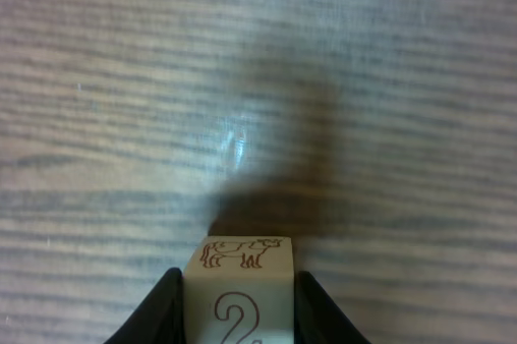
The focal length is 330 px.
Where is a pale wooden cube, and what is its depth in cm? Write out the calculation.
Position in the image: (239, 271)
Opposite edges: (184, 294), (293, 294)
Apparent size = 293 - 184 = 109 px
True size ≈ 2.8 cm
Distance from the camera = focal length · true size / apparent size = 330 · 2.8 / 109 = 8.5 cm
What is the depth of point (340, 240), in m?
0.112
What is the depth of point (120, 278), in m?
0.125
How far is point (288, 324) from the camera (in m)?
0.083
